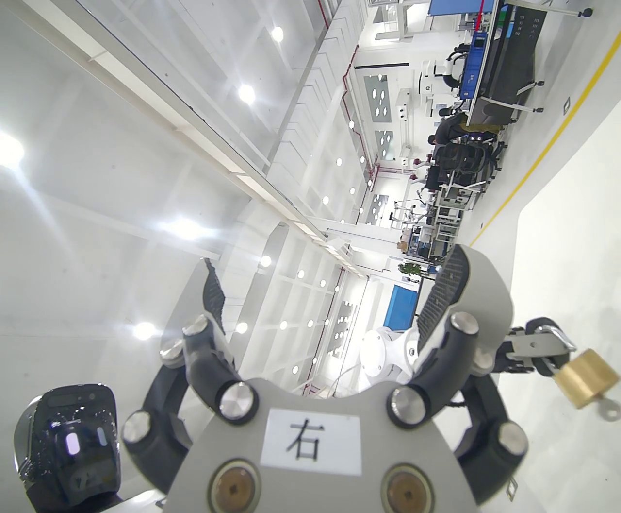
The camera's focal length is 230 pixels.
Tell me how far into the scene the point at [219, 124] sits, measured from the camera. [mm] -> 3476 millimetres
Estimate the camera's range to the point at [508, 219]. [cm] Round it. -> 275 centimetres
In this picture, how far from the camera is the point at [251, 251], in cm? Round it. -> 428 centimetres
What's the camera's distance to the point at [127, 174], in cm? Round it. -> 267 centimetres
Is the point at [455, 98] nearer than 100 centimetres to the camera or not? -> no
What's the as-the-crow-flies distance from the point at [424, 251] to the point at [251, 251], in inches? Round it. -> 160 inches
